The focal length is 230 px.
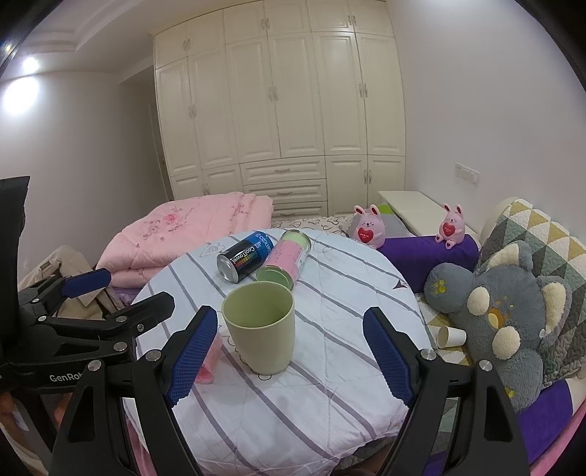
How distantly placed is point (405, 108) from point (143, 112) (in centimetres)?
341.9

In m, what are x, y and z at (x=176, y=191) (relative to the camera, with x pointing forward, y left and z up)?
(2.093, 1.169, 0.624)

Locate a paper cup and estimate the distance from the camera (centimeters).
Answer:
[451,335], 51.3 centimeters

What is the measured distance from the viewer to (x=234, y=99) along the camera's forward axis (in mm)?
1640

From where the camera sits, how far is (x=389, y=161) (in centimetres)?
182.9

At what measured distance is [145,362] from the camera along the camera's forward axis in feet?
0.214

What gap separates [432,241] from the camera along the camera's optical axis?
28.59 inches

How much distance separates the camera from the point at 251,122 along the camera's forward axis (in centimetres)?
174.9

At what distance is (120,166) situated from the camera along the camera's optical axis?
216.3 cm

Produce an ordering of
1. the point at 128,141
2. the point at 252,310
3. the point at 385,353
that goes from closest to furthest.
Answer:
the point at 385,353 < the point at 252,310 < the point at 128,141

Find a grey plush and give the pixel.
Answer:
(502, 311)

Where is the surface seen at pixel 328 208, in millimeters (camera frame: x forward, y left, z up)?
(2105, -380, 406)

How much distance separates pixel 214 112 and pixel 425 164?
1.856 metres

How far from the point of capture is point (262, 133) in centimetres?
179.5

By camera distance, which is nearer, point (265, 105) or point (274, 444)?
point (274, 444)

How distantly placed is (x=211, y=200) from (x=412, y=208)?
1371mm

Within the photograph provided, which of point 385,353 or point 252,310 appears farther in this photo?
point 252,310

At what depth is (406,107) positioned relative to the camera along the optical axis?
4.934 ft

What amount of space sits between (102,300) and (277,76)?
201.6 cm
